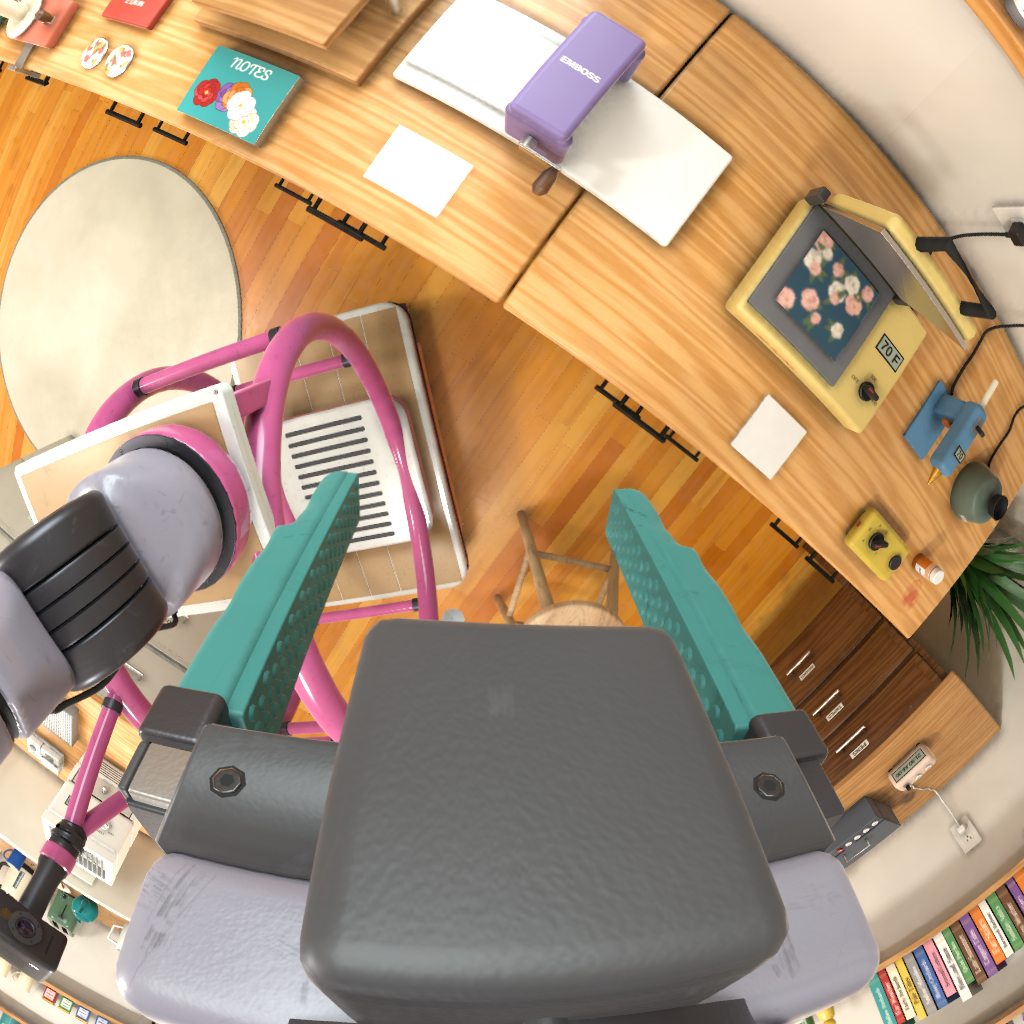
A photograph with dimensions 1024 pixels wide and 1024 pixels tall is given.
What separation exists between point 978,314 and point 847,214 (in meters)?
0.18

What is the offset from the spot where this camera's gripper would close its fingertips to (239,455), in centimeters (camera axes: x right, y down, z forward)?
(-26.8, -5.5, 31.5)

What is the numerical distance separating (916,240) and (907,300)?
0.588 ft

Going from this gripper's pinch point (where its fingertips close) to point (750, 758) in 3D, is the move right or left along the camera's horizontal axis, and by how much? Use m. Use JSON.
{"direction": "right", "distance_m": 0.041}

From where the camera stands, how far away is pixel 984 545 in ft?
3.64

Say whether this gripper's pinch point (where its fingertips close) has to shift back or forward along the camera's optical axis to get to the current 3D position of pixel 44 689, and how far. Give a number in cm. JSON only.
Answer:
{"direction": "forward", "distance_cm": 7.5}

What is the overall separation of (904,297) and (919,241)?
0.604ft

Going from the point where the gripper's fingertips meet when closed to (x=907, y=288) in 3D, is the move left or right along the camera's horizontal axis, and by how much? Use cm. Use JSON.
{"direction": "right", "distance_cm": 45.4}

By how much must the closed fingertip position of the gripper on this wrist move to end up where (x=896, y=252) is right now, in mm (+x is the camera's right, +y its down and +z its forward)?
(372, -242, 194)

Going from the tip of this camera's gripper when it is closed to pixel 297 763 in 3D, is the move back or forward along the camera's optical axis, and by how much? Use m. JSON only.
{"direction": "back", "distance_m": 0.113}

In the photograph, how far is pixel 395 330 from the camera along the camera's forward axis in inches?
47.27

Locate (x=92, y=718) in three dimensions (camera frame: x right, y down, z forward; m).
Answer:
(-0.976, 0.480, 0.887)

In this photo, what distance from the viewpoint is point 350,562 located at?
1.44 metres

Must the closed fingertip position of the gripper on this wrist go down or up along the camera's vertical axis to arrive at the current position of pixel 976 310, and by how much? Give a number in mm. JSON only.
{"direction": "up", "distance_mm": 196}

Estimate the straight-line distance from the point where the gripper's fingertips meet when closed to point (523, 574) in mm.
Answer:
1342

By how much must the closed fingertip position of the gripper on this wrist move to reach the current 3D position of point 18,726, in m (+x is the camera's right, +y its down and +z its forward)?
(-0.325, 0.148, 0.054)

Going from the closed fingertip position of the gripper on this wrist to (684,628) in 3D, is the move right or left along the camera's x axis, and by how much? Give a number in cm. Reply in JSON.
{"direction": "right", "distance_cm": 4.5}

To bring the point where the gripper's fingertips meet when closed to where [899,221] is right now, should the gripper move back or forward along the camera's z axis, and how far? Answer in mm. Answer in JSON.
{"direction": "forward", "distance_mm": 175}

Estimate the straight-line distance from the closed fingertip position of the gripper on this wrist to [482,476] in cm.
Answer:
139.1

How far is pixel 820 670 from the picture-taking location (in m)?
1.32
